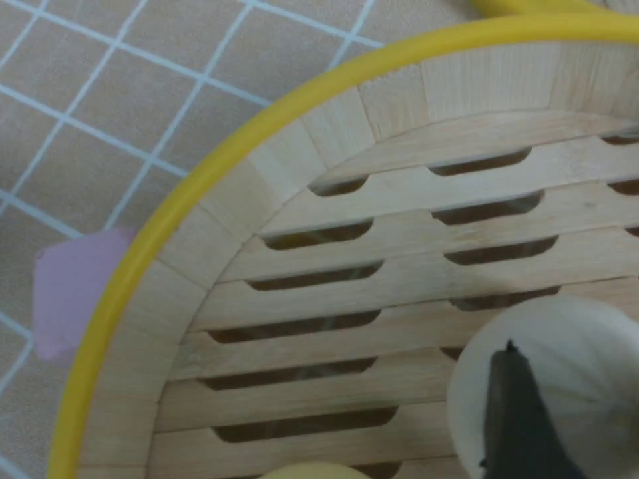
In camera coordinates, pixel column 405, row 118 has a depth of 17.9 centimetres.
From the lens, pixel column 336, row 275 is about 18.4 centimetres away.
As far as I can tell, pixel column 291, row 138 is 16.7 centimetres from the camera.
As far as I can tell, pixel column 104, row 425 is 15.5 centimetres from the camera.
The camera depth at pixel column 75, row 149 is 26.3 centimetres.
Pixel column 94, row 177 has a depth from the camera of 25.5 centimetres.
Measured from the camera, pixel column 51, row 426 is 22.1 centimetres away.
